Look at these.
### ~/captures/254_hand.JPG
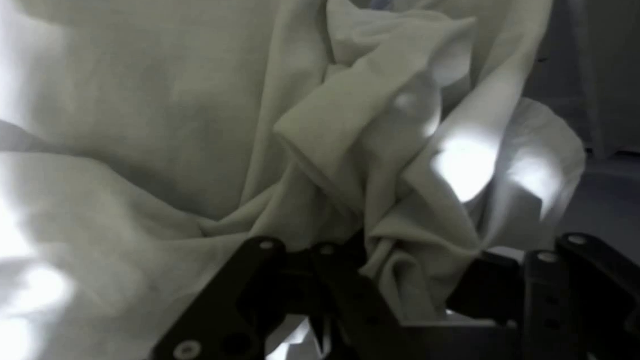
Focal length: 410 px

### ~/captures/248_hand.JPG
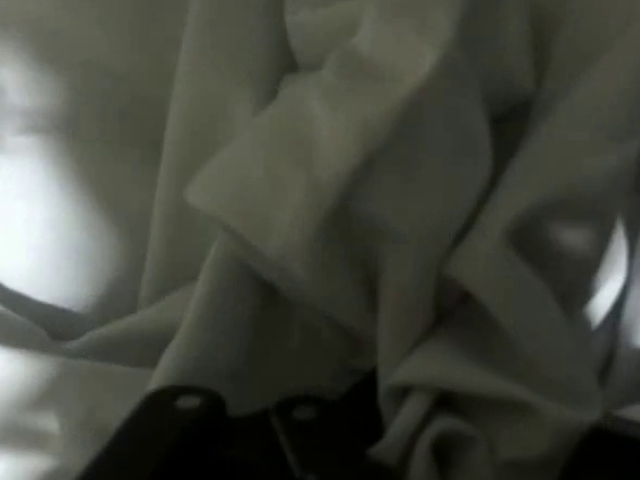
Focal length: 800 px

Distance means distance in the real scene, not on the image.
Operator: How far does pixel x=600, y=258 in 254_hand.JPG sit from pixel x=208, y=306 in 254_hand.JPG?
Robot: Roughly 4.0in in a straight line.
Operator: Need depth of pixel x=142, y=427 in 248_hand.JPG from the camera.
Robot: Maybe 4.4in.
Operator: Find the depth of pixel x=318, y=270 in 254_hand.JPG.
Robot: Roughly 4.3in.
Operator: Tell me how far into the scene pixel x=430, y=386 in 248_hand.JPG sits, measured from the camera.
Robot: 4.8in from the camera.
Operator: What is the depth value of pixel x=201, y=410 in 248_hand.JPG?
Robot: Maybe 4.6in.
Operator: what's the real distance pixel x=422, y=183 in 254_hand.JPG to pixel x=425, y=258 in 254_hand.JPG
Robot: Around 0.9in, point to point.
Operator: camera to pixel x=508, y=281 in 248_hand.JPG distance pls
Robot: It's roughly 4.9in from the lens.
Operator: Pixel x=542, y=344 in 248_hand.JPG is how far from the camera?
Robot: 4.9in, roughly.
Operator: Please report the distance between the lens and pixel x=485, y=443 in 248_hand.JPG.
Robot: Somewhere near 4.7in.
